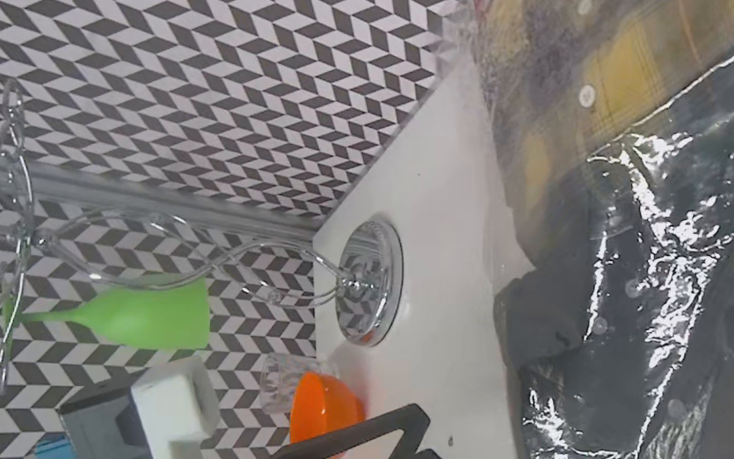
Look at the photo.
In this photo, of the point at 615,61 and the point at 87,432, the more distant one is the point at 615,61.
The estimated depth of the point at 300,243 from the camera is 928 mm.
The camera is separated from the point at 539,442 by 400 mm.
Looking through the camera, the point at 321,221 is about 938 mm away.
In camera coordinates, the point at 216,274 has a depth of 890 mm.
The distance from the point at 615,61 to the point at 539,442 is 250 mm.
